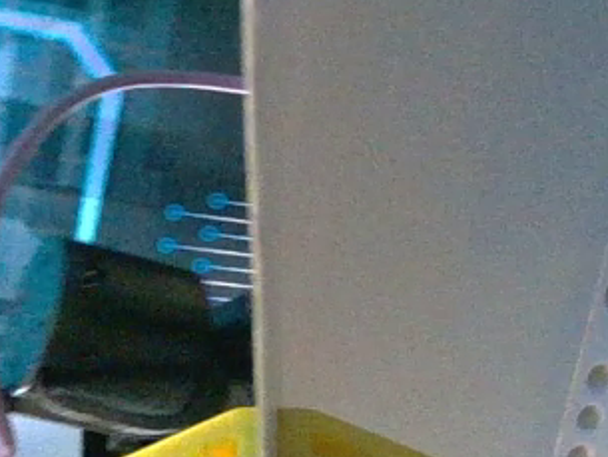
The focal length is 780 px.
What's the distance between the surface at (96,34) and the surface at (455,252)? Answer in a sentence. Between the surface at (96,34) and the surface at (455,252), the distance is 21.9 in.
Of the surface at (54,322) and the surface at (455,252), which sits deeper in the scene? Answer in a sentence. From the camera's viewpoint, the farther of the surface at (54,322) and the surface at (455,252) is the surface at (54,322).
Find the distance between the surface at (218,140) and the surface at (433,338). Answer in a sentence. The surface at (218,140) and the surface at (433,338) sit about 23.2 in from each other.
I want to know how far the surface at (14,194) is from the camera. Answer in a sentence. From the lens, the surface at (14,194) is about 27.8 in away.
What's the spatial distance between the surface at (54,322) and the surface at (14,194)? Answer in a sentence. The segment joining the surface at (54,322) and the surface at (14,194) has a length of 19.4 in.
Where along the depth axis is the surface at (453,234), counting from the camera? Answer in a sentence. Relative to the camera, the surface at (453,234) sits at a depth of 6.5 in.
